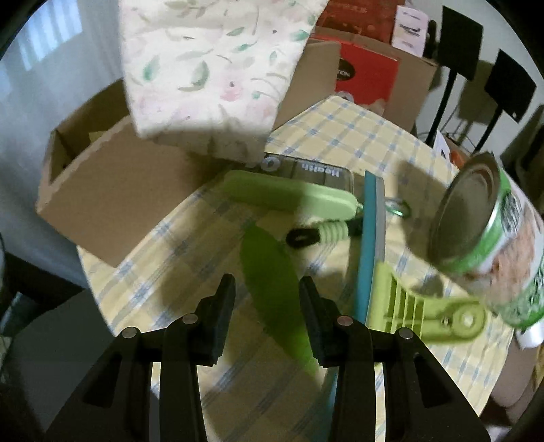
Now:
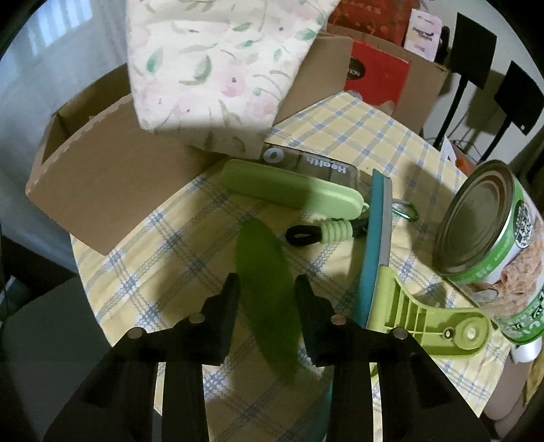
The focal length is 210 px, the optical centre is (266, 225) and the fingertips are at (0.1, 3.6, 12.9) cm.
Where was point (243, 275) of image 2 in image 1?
[248, 279]
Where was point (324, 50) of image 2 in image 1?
[313, 55]
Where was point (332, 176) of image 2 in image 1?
[327, 181]
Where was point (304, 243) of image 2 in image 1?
[303, 245]
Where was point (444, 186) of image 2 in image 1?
[436, 181]
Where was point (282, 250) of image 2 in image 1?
[284, 253]
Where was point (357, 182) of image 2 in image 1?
[351, 184]
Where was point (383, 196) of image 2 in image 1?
[376, 196]
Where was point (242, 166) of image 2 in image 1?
[242, 176]
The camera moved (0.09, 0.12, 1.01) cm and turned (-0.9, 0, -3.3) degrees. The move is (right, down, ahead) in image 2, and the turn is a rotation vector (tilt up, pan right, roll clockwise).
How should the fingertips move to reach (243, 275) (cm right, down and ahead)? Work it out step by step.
Same point in image 1: (248, 279)
Lens distortion: small
With the camera's turn undone = (248, 279) rotated by (0.9, 0, 3.3) degrees = (245, 274)
Parallax in x = 245 − 243 = 2 px, too small to triangulate
Depth by eye ≈ 12.6 cm
Right of the camera = (x − centre x) × depth ÷ focal length = (243 − 266) × 12.6 ÷ 210 = -1.4 cm
Down from the camera = (y − centre y) × depth ÷ focal length = (275 − 225) × 12.6 ÷ 210 = 3.0 cm
Offset = (right, down, depth) − fingertips = (-1.4, 3.0, 12.6) − (0.1, 3.6, 12.9) = (-1.5, -0.6, -0.3) cm
Between the fingers? yes
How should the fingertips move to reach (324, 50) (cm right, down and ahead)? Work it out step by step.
Same point in image 1: (313, 55)
Lens distortion: too large to triangulate
Depth by eye ≈ 16.3 cm
Right of the camera ≈ 6.4 cm
Down from the camera ≈ -19.3 cm
Offset = (right, down, depth) − fingertips = (6.4, -19.3, 16.3) − (0.1, 3.6, 12.9) = (6.3, -22.9, 3.4) cm
Between the fingers? no
